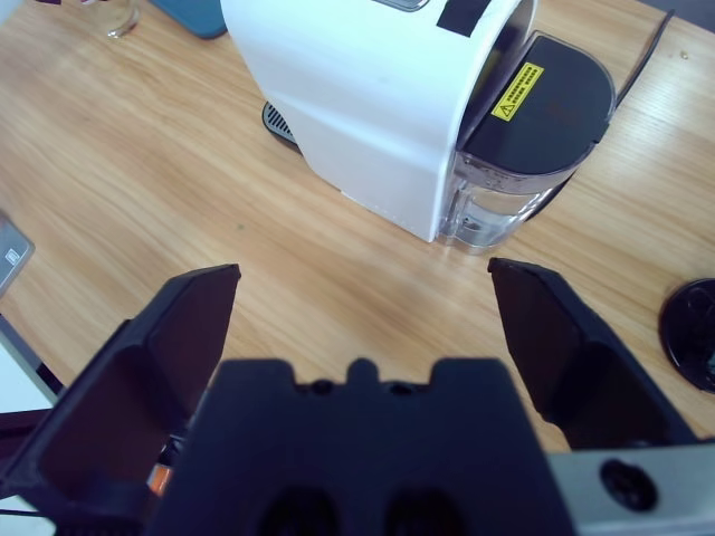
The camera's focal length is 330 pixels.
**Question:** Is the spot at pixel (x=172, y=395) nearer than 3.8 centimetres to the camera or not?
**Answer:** No

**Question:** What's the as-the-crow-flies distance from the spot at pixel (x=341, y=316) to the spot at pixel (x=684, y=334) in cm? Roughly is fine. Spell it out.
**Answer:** Thirty-three centimetres

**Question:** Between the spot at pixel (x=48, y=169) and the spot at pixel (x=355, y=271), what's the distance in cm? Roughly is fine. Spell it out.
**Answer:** Forty-nine centimetres

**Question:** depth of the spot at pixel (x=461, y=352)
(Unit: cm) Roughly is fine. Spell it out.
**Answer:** Thirty-four centimetres

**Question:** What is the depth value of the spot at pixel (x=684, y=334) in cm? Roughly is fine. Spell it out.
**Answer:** Thirty-one centimetres

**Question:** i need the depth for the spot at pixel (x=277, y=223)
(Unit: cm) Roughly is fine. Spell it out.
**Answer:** Forty centimetres

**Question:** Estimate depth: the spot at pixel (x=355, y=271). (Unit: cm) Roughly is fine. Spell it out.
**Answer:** Thirty-seven centimetres

